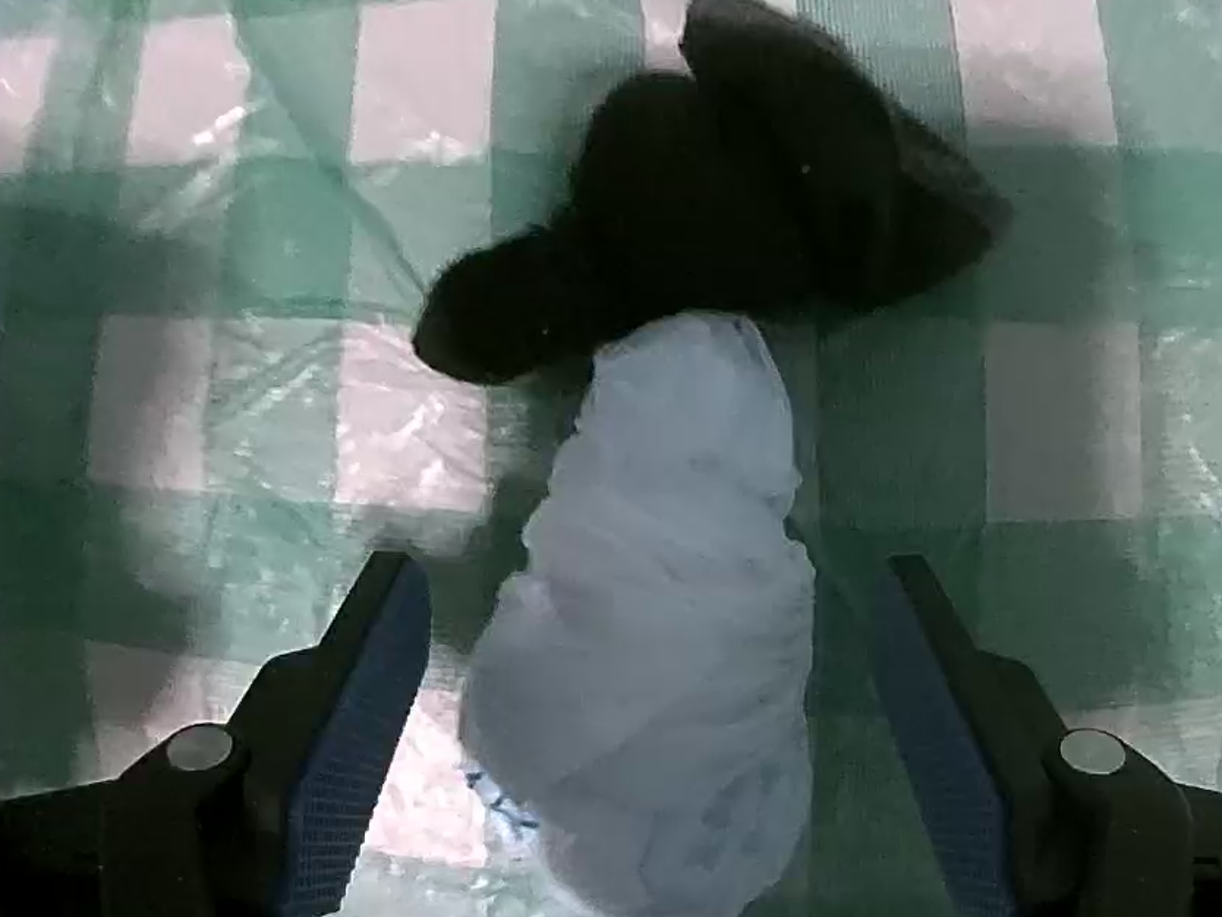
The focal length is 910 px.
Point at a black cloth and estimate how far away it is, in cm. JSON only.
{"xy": [764, 183], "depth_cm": 12.4}
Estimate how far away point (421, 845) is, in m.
0.15
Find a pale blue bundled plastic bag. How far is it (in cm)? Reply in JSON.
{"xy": [642, 659], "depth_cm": 11.3}
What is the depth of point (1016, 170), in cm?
15.2
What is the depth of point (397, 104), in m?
0.17
